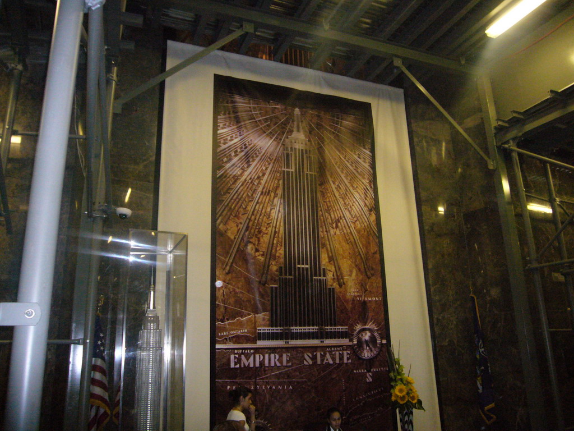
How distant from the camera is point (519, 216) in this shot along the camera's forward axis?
5.63 meters

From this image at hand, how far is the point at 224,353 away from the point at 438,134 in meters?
4.54

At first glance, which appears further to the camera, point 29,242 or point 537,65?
point 537,65

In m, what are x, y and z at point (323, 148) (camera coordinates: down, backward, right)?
(-0.89, -5.71, 0.49)

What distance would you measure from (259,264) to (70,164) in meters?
2.24

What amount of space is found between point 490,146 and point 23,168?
18.1 feet

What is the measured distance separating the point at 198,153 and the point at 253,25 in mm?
1606

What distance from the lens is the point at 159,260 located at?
342 cm

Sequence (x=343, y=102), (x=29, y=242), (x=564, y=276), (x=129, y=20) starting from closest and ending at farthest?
(x=29, y=242)
(x=129, y=20)
(x=564, y=276)
(x=343, y=102)

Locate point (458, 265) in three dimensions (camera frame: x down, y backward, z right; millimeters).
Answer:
(712, -6031, 2432)

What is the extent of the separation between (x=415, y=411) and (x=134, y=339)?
12.5ft

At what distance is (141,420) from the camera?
289 centimetres

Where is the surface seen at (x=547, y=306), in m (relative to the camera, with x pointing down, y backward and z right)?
(1.16, -5.42, 3.32)

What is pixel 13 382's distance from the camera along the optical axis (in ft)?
3.39

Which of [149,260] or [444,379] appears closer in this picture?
[149,260]

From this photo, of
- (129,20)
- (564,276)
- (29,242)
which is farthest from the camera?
(564,276)

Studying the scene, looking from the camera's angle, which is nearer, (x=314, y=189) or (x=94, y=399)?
(x=94, y=399)

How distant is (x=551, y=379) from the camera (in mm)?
4824

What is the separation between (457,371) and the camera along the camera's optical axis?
18.4 feet

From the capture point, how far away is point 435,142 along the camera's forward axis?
650cm

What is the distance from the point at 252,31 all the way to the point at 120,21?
1657mm

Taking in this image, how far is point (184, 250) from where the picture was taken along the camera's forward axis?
12.3 feet

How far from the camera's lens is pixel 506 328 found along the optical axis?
5.44 metres
